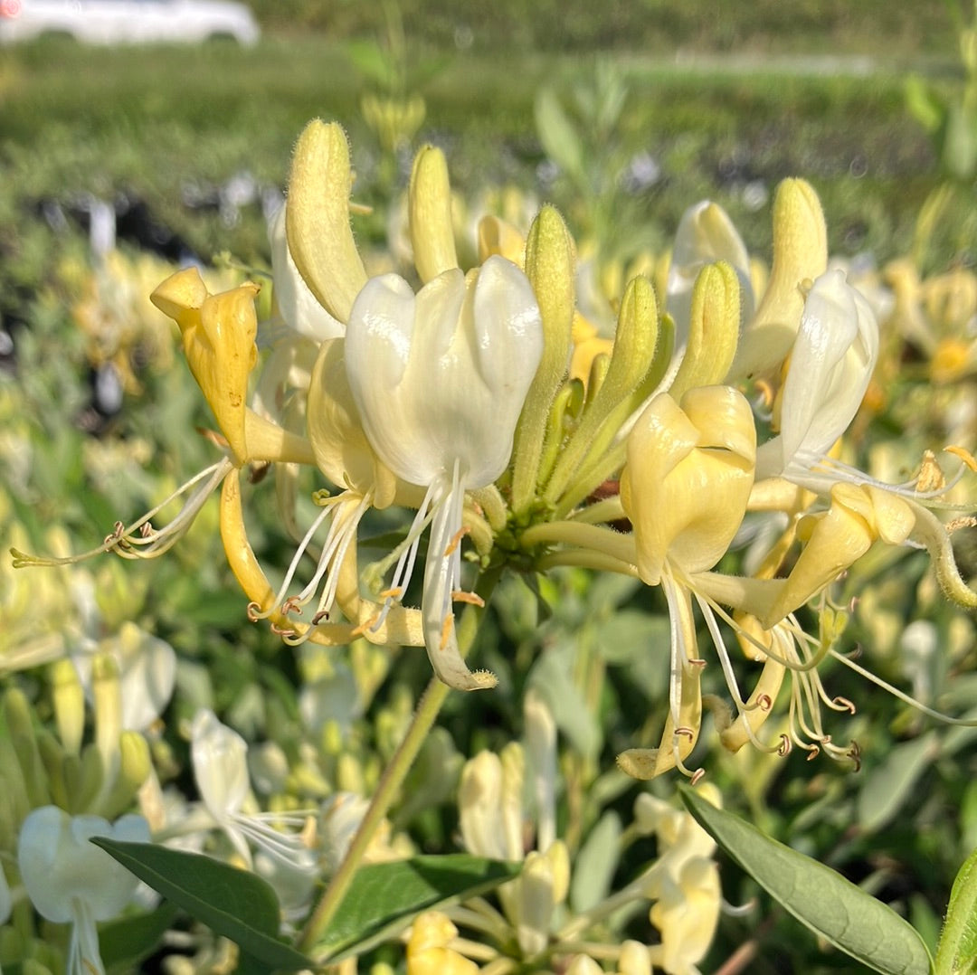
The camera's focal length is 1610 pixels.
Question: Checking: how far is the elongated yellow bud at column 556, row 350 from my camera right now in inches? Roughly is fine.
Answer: 6

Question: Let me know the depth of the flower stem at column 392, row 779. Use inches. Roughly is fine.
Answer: 6

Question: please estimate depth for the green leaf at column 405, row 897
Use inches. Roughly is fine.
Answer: 6

